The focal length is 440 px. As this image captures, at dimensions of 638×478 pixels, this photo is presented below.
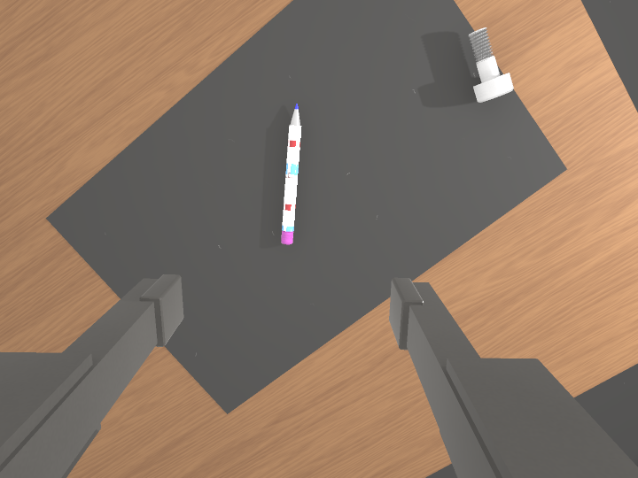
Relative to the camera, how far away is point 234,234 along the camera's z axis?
1.416 ft

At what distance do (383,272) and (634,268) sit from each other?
0.246 m

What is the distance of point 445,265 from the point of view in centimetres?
43.5

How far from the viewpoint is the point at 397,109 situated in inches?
15.87

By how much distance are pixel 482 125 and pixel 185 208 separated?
0.952 ft

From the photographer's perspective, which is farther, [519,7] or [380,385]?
[380,385]

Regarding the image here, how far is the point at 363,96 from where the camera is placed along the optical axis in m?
0.401

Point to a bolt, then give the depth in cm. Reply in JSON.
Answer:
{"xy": [488, 69], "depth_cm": 37.3}

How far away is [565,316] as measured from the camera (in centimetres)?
44.4

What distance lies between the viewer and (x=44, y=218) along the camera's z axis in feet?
1.421

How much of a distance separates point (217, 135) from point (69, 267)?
203 millimetres

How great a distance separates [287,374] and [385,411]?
11.3 centimetres

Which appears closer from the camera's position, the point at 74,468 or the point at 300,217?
the point at 300,217

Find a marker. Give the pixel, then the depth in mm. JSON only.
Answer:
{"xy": [291, 178], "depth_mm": 407}

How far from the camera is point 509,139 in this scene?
40.7 cm

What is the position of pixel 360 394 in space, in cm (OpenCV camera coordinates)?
(4.4, 16.5, 46.7)

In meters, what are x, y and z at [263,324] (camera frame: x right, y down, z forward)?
(-0.057, 0.088, 0.452)

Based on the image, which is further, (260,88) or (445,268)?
(445,268)

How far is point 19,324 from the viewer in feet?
1.503
